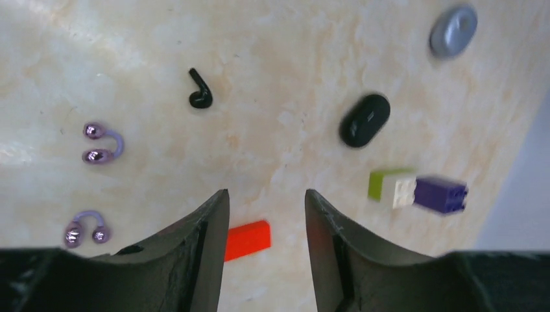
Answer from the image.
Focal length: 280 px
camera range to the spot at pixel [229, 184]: 25.8cm
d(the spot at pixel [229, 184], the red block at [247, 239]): 5.4cm
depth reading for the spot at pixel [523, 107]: 44.8cm
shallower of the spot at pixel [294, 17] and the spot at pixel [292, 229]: the spot at pixel [294, 17]
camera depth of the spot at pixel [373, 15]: 29.0cm
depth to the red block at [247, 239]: 26.3cm
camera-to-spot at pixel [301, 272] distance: 31.5cm
